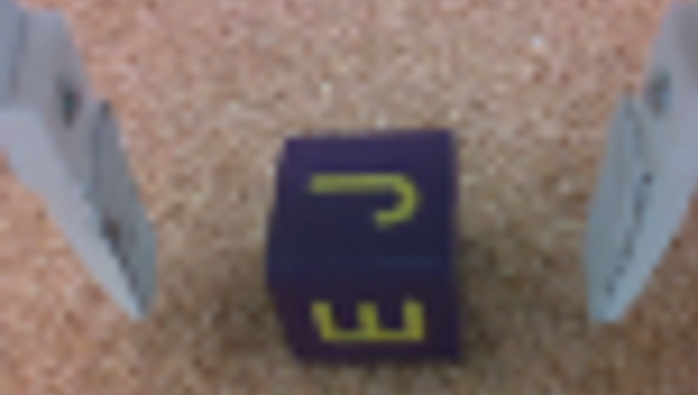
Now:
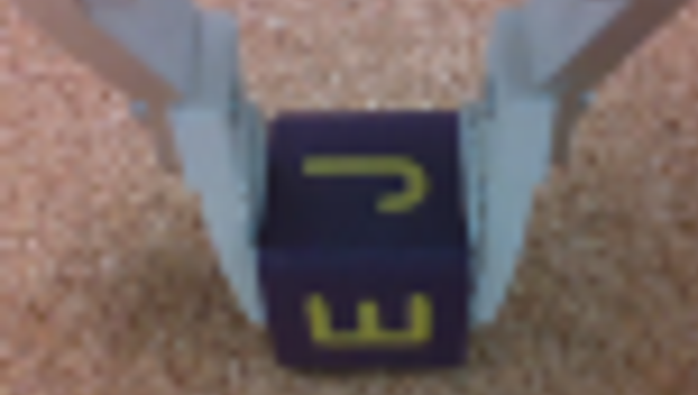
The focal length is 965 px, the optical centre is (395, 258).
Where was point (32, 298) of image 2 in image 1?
[69, 311]
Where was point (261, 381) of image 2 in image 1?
[283, 373]
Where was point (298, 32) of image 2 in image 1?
[290, 51]
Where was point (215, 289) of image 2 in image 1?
[234, 292]
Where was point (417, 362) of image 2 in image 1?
[423, 343]
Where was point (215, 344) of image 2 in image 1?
[239, 341]
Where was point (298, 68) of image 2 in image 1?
[292, 85]
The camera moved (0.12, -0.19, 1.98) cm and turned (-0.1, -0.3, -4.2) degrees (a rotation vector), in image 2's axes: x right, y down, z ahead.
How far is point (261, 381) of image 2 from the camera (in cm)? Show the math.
Match in image 1: (283, 373)
Lens distortion: small
With the camera's turn undone = (283, 373) rotated by (0.1, 0.3, 4.2) degrees = (280, 363)
Parallax in x = 280 - 261 = 19 px
Pixels from centre = 280 - 395 = -115 px
Depth = (focal length × move right - pixels from centre × move ahead) / parallax = (965 × 0.12 - (-115) × 1.98) / 19 = (115.8 - (-227.7)) / 19 = 343.5 / 19 = 18.1 cm
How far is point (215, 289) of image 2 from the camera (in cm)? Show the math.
Match in image 1: (234, 292)
Lens distortion: small
With the camera's turn undone = (234, 292) rotated by (0.1, 0.3, 4.2) degrees = (237, 279)
Parallax in x = 237 - 215 = 22 px
Pixels from centre = 237 - 395 = -158 px
Depth = (focal length × move right - pixels from centre × move ahead) / parallax = (965 × 0.12 - (-158) × 1.98) / 22 = (115.8 - (-312.84)) / 22 = 428.64 / 22 = 19.5 cm
